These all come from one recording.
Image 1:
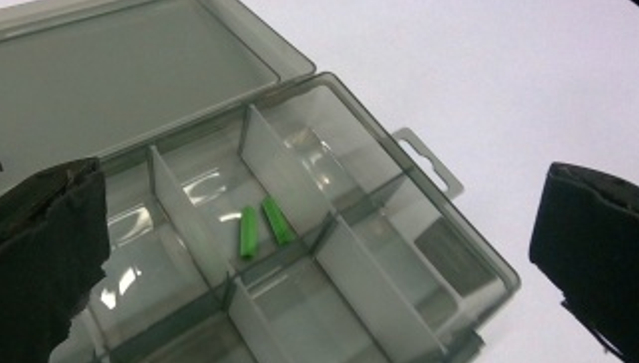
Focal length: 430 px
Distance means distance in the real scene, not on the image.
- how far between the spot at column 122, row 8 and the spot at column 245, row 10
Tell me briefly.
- approx 76 millimeters
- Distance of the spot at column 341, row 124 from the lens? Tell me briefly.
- 225 millimeters or so.
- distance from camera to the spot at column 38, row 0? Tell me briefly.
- Close to 237 millimeters.
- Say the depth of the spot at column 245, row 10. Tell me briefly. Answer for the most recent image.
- About 253 millimeters.
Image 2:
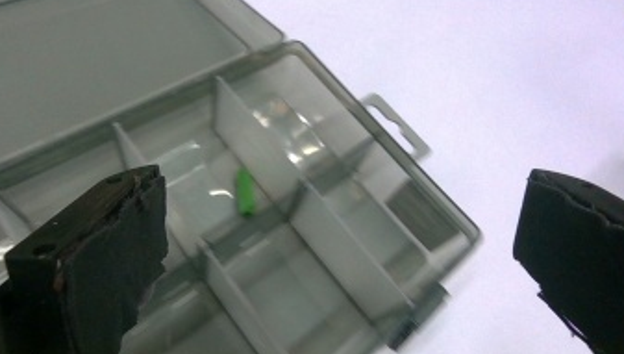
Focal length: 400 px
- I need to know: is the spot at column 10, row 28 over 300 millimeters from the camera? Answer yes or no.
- no
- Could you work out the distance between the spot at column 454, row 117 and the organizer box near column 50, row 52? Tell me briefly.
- About 236 millimeters.
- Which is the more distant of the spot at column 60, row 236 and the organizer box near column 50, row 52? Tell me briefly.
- Probably the organizer box near column 50, row 52.
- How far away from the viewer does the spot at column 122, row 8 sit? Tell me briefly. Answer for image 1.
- Close to 250 millimeters.
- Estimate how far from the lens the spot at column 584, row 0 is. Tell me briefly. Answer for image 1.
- Its depth is about 404 millimeters.
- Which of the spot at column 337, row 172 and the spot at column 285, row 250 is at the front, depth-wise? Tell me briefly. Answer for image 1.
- The spot at column 285, row 250 sits closer.
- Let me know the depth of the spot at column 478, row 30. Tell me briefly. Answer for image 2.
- I'd say 309 millimeters.
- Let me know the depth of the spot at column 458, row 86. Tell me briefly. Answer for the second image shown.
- Approximately 275 millimeters.
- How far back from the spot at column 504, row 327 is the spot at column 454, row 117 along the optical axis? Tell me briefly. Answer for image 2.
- Something like 59 millimeters.
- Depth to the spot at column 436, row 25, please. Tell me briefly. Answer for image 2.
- Approximately 300 millimeters.
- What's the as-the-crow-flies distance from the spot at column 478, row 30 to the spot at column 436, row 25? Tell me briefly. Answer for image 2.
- About 37 millimeters.
